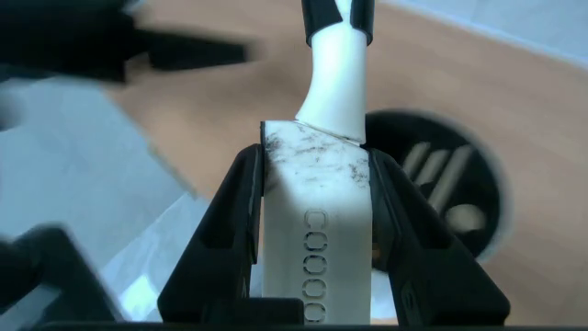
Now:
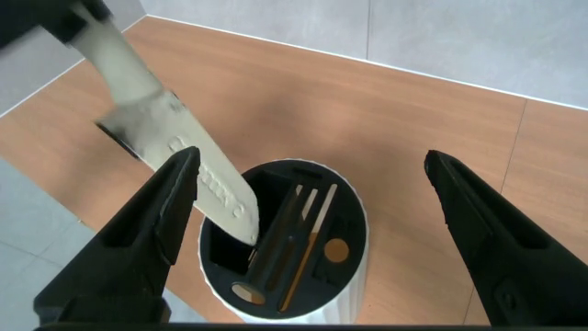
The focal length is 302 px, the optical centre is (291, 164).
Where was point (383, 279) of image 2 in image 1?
hidden
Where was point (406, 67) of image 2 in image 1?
[522, 40]
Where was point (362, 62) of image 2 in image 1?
[467, 28]
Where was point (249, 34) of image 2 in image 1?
out of view
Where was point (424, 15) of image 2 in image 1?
out of view
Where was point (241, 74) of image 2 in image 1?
hidden
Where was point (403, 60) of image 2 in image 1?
[522, 30]
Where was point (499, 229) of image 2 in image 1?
on the gripper
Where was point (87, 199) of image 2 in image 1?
[162, 127]
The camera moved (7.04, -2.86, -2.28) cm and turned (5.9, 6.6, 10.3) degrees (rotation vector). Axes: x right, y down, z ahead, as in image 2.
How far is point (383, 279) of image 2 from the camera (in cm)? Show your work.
In image 1: hidden, so can't triangulate
Depth by eye ≈ 39.4 cm
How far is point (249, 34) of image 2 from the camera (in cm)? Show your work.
In image 1: out of view, so can't triangulate
Depth by eye ≈ 81.2 cm
